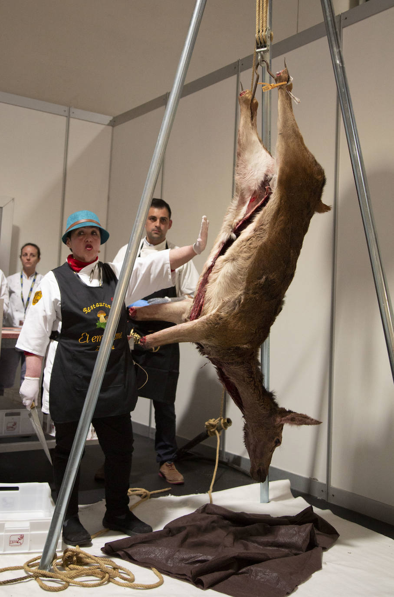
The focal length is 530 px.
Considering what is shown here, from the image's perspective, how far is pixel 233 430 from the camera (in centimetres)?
436

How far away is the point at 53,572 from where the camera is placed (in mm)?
2281

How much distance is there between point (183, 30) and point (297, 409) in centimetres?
493

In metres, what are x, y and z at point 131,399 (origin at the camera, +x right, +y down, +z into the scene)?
(-0.35, 0.53, 2.80)

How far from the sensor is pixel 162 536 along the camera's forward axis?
2.75 metres

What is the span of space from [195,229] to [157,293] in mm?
983

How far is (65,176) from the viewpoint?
6.23m

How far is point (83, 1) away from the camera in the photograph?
6.06 m

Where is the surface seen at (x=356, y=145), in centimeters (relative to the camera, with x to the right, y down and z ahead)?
(77, -74, 257)

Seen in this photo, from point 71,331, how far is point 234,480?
1.94 meters

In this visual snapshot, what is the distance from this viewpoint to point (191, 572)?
94.4 inches

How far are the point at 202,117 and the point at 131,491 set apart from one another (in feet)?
10.8

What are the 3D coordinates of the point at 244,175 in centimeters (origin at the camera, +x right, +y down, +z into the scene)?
(23, -60, 258)

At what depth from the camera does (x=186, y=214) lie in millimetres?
4984

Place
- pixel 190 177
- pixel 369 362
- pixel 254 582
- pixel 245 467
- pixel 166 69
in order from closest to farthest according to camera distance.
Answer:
pixel 254 582 → pixel 369 362 → pixel 245 467 → pixel 190 177 → pixel 166 69

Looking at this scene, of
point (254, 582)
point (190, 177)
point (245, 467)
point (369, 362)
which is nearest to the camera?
point (254, 582)

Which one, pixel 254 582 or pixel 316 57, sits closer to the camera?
pixel 254 582

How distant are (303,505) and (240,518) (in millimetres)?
636

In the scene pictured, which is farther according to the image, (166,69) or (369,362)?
(166,69)

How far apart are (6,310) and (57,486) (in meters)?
3.18

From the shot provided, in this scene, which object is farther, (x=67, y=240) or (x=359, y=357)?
(x=359, y=357)

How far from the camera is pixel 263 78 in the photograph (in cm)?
276

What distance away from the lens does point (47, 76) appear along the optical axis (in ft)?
20.4
